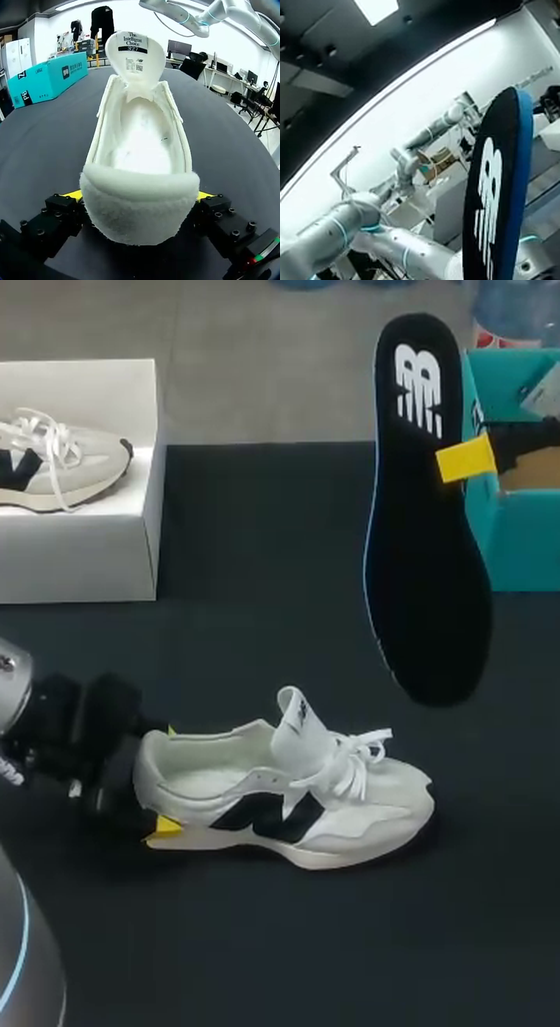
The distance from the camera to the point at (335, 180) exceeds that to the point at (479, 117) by 0.5 metres.
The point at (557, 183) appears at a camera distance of 1.2 metres.
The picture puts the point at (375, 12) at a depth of 2.2 metres.
